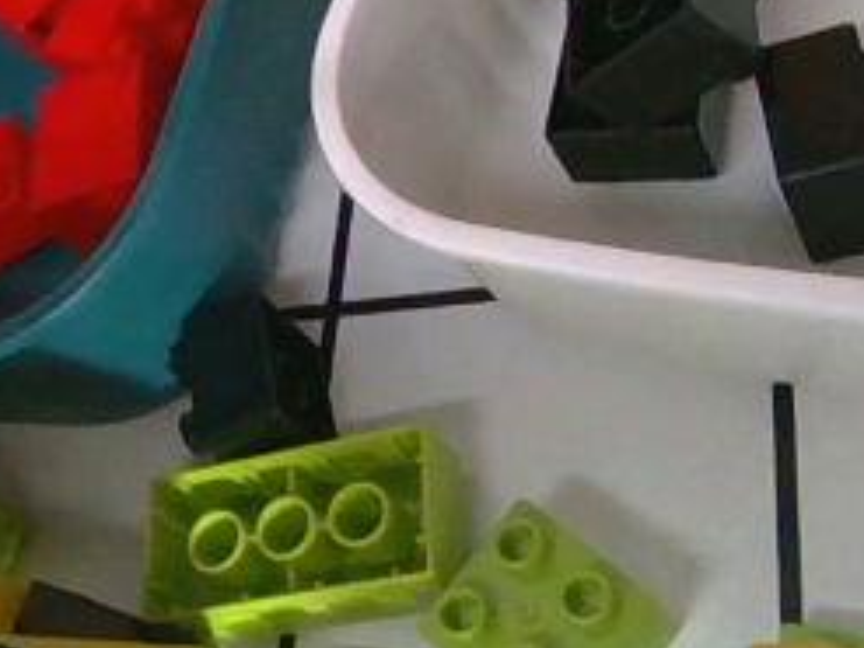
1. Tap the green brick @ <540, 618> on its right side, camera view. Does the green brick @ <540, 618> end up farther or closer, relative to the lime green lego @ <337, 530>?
Closer
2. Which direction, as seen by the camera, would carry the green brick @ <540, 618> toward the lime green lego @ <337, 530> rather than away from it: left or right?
Left
